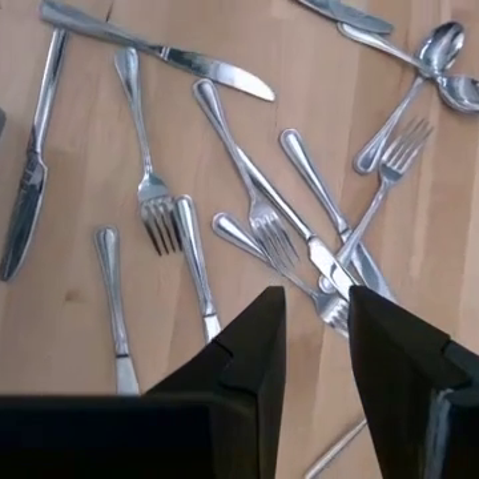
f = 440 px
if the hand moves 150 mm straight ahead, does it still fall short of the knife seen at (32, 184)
Yes.
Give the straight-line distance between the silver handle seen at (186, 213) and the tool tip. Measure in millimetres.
299 mm.
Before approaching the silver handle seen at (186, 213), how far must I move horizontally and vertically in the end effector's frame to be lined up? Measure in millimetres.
Left by 91 mm; down by 61 mm.
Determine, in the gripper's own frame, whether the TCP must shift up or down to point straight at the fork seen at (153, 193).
Down.
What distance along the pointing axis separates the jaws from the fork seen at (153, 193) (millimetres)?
279 mm.
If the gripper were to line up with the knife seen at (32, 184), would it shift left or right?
Left.
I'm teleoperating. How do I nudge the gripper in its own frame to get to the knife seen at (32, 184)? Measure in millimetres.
Left by 218 mm; down by 30 mm; forward by 265 mm.
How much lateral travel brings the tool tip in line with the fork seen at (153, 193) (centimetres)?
Left by 11.9 cm.
